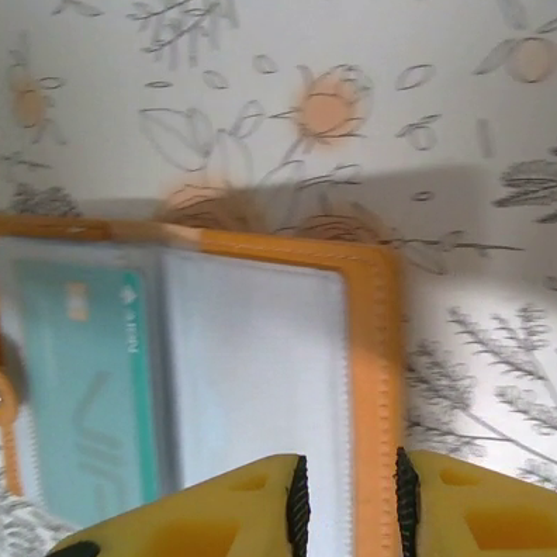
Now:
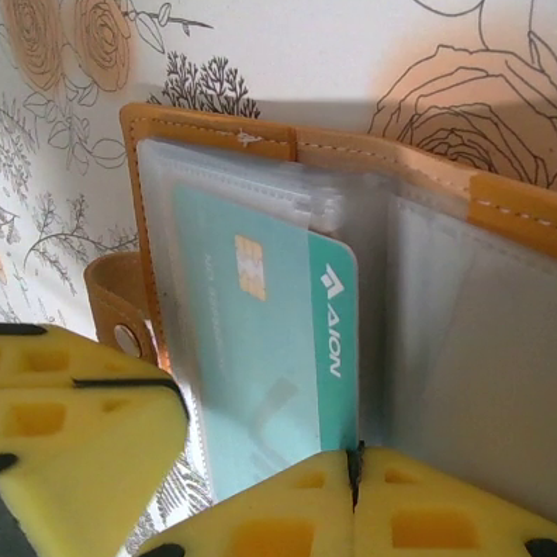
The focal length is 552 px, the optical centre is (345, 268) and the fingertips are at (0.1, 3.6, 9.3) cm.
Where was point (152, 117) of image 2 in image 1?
[1, 222]
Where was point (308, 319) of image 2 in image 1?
[117, 324]
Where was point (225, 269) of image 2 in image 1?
[57, 309]
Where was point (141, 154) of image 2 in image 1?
out of view
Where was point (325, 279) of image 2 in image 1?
[126, 293]
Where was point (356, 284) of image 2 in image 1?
[145, 293]
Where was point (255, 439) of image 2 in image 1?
[78, 429]
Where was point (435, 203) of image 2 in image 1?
[183, 247]
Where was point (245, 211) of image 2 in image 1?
[72, 265]
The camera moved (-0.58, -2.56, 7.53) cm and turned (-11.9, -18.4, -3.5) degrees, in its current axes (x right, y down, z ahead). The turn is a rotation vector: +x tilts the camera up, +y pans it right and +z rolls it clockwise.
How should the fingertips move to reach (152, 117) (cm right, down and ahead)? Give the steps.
Match in image 1: (1, 222)
Lens distortion: small
Corrected for the turn = (1, 222) rotated by (11.9, 18.4, 3.5) degrees = (210, 102)
Shift in x = 210 - 152 = 58 px
Pixels from centre = 210 - 345 = -135 px
Depth = (focal length × move right - pixels from centre × move ahead) / shift = (552 × (-0.58) - (-135) × 7.53) / 58 = (-320.16 - (-1016.55)) / 58 = 696.39 / 58 = 12.0 cm
Right of the camera = (x - centre x) × depth / focal length = (152 - 345) × 12.0 / 552 = -4.2 cm
Down from the camera = (y - centre y) × depth / focal length = (117 - 268) × 12.0 / 552 = -3.3 cm
From the fingertips = (right, down, depth) - fingertips = (-4.2, -3.3, 12.0) - (0.1, 3.6, 9.3) = (-4.3, -6.9, 2.7) cm
Between the fingers? no
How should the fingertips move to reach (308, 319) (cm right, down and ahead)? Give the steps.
Match in image 1: (117, 324)
Lens distortion: small
Corrected for the turn = (117, 324) rotated by (11.9, 18.4, 3.5) degrees = (307, 200)
Shift in y = 200 - 319 = -119 px
Pixels from centre = 200 - 268 = -68 px
Depth = (focal length × move down - pixels from centre × move ahead) / shift = (552 × (-2.56) - (-68) × 7.53) / (-119) = (-1413.12 - (-512.04)) / (-119) = -901.08 / (-119) = 7.6 cm
Right of the camera = (x - centre x) × depth / focal length = (308 - 345) × 7.6 / 552 = -0.5 cm
Down from the camera = (y - centre y) × depth / focal length = (319 - 268) × 7.6 / 552 = 0.7 cm
From the fingertips = (right, down, depth) - fingertips = (-0.5, 0.7, 7.6) - (0.1, 3.6, 9.3) = (-0.6, -2.9, -1.7) cm
Between the fingers? no
